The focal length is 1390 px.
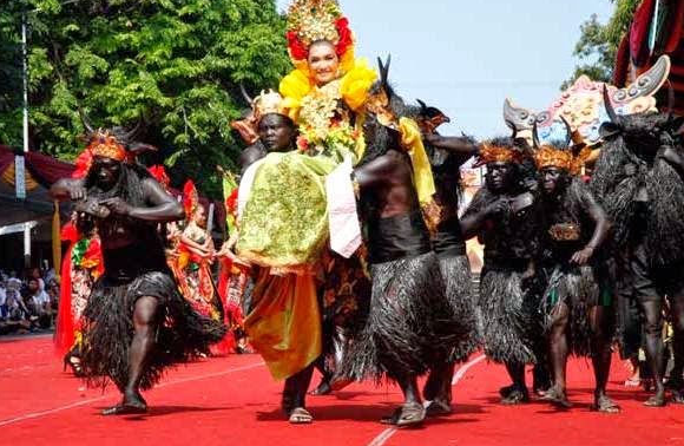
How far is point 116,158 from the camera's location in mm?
9840

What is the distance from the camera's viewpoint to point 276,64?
4579cm

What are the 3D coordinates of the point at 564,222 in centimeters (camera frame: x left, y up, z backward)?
(-164, 0, -1022)

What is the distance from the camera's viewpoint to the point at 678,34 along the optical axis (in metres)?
12.9

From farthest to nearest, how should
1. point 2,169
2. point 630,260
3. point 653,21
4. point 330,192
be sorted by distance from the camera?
point 2,169, point 653,21, point 630,260, point 330,192

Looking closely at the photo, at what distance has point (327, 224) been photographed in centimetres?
882

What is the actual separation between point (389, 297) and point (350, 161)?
95 centimetres

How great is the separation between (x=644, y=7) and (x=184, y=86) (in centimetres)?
2990

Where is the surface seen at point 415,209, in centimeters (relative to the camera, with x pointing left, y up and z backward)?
(-47, 9, -891)

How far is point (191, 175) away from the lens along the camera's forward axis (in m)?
45.0

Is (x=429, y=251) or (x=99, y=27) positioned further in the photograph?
(x=99, y=27)

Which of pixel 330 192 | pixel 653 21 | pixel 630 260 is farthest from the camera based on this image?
pixel 653 21

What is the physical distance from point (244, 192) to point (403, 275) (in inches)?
47.3

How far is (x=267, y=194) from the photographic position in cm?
888

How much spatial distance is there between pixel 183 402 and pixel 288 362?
2.07m

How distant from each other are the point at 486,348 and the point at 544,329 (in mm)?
565

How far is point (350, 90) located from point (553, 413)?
2677 mm

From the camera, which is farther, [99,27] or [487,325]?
[99,27]

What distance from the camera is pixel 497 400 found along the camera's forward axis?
10822 mm

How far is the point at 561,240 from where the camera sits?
10.2 m

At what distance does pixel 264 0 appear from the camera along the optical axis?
51.4 m

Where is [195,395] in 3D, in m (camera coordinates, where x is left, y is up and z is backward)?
(1.23, -1.44, -11.61)

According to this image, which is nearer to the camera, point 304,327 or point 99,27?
point 304,327
